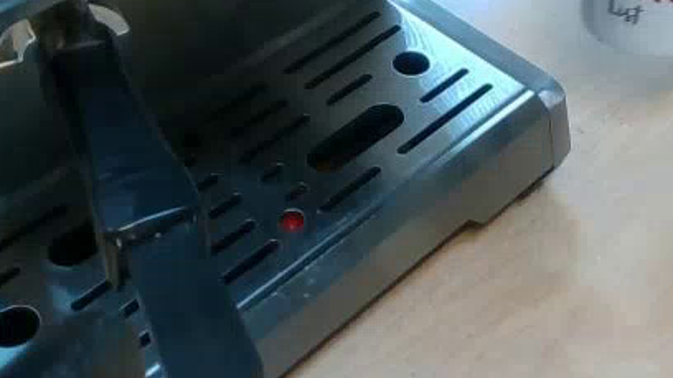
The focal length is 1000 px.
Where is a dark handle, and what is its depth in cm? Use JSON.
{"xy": [150, 222], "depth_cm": 24.3}
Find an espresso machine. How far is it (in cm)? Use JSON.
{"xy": [180, 118], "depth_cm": 46.7}
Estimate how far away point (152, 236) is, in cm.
24.4
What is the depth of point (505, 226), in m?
0.50
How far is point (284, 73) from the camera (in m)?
0.49
